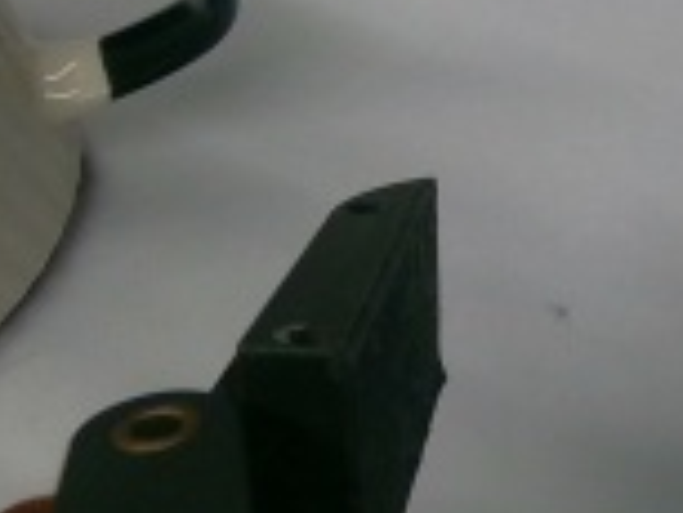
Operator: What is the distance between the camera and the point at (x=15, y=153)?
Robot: 16.0 cm
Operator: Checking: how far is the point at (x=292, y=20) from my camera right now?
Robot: 19.8 cm
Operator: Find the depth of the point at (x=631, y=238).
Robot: 16.1 cm
